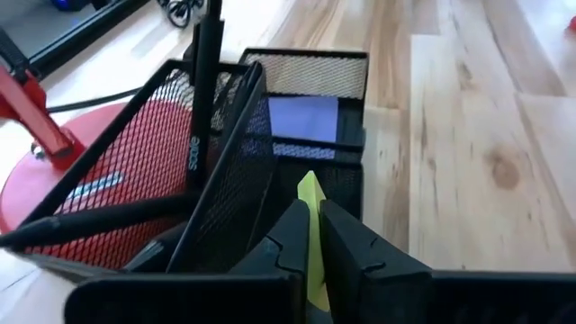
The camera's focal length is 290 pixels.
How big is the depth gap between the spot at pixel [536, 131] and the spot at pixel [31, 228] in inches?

5.9 in.

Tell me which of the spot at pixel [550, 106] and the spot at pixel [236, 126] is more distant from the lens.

The spot at pixel [550, 106].

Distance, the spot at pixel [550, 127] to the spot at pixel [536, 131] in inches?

0.6 in.

